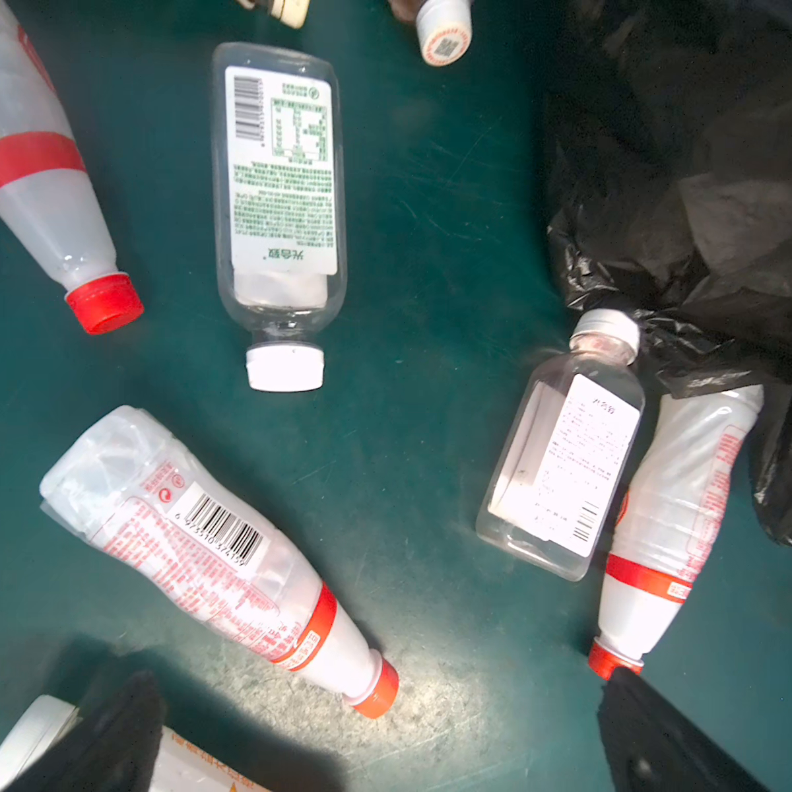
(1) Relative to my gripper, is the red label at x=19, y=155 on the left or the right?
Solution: Left.
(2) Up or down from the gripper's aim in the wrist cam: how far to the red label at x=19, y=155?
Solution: Up 0.100 m.
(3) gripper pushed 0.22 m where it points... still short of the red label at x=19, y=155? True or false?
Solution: False.
